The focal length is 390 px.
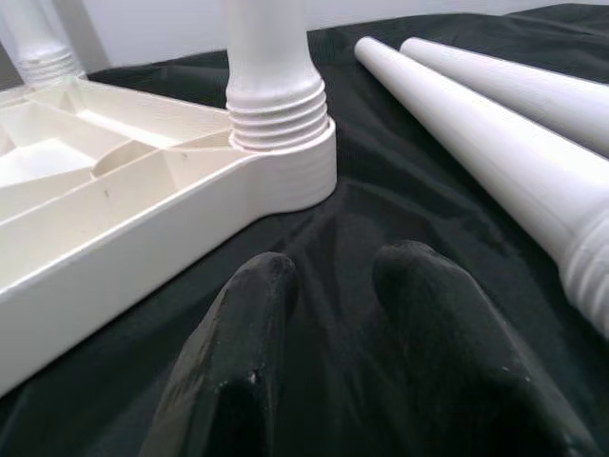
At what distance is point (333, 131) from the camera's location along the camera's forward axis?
0.631ft

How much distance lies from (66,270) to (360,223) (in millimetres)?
124

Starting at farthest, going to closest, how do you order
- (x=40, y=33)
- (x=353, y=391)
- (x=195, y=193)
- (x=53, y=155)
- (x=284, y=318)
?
(x=40, y=33) → (x=53, y=155) → (x=195, y=193) → (x=353, y=391) → (x=284, y=318)

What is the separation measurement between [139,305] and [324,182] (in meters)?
0.10

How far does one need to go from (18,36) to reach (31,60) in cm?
2.8

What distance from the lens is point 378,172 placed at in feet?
0.73

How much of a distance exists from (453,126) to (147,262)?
6.42 inches

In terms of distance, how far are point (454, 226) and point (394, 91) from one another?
0.15 meters

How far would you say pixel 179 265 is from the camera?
168mm

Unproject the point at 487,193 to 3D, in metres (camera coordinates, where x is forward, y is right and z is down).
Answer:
(0.187, 0.090, -0.015)

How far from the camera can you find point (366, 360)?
123 mm

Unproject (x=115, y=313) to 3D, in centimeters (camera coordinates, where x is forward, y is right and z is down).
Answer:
(15.2, -7.5, 3.6)

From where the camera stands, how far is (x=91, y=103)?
37.0 cm

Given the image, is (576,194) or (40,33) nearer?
(576,194)

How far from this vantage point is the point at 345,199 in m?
0.21

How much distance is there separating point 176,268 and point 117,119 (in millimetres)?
246

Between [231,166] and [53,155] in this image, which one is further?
[53,155]

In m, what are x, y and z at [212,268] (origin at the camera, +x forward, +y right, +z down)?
(0.174, -0.041, 0.020)

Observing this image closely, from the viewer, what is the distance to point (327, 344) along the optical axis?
0.431 feet

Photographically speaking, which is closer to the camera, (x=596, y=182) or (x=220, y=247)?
(x=596, y=182)

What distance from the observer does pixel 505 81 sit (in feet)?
0.80

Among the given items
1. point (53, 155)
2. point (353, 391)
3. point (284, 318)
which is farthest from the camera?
point (53, 155)

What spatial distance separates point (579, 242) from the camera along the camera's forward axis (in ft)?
0.37
